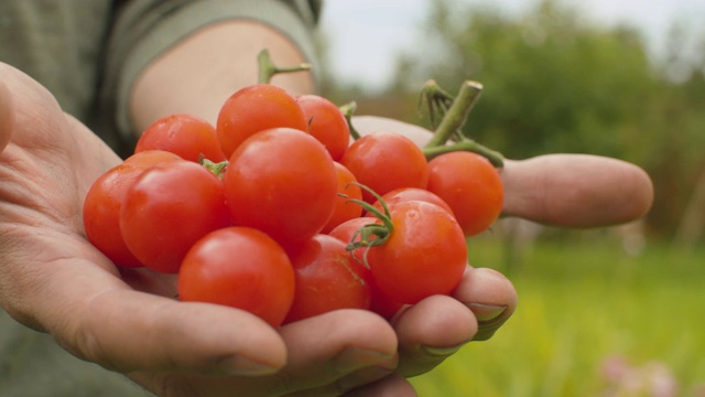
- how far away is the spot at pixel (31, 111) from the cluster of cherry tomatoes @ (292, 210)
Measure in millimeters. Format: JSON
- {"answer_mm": 102}
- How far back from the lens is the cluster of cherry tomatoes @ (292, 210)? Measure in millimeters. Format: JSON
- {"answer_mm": 337}
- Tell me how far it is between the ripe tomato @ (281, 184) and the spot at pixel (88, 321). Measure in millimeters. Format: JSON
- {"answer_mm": 63}
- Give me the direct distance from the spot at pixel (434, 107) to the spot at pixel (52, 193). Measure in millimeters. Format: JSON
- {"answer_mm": 155}
